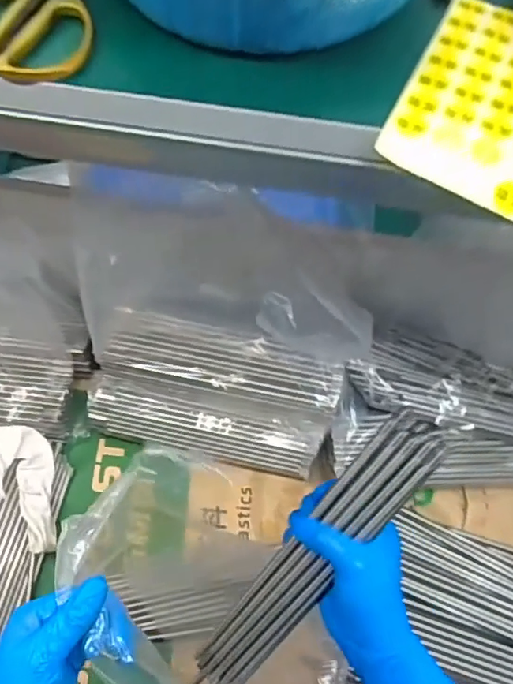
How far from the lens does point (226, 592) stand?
1.533 ft

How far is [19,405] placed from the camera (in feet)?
2.04

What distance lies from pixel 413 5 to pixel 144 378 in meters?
0.42

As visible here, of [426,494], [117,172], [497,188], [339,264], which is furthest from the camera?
[426,494]

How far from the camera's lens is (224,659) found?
41.5 centimetres

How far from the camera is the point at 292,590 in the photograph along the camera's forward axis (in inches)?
15.42

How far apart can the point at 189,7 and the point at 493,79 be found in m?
0.19

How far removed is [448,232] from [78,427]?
0.49 meters

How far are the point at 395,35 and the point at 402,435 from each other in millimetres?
257

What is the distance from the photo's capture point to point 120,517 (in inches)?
24.34

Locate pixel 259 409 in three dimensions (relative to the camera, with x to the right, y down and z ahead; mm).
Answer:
(2, 84, 631)

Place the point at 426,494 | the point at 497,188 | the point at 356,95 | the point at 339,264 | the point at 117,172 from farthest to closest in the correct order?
the point at 426,494 → the point at 339,264 → the point at 117,172 → the point at 356,95 → the point at 497,188

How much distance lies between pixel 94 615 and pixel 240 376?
14.59 inches

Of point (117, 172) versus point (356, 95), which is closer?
point (356, 95)

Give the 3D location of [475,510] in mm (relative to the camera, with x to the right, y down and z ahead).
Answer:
(273, 217, 681)

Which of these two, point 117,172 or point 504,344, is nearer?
point 117,172

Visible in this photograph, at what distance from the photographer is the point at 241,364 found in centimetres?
62.6

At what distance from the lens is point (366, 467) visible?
1.184ft

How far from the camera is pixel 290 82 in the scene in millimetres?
392

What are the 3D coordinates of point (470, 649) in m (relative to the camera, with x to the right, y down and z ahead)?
(0.236, 0.340, 0.567)

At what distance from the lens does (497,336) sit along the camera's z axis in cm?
59.7

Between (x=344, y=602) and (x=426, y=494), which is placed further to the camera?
(x=426, y=494)

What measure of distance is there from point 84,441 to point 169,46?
1.521ft
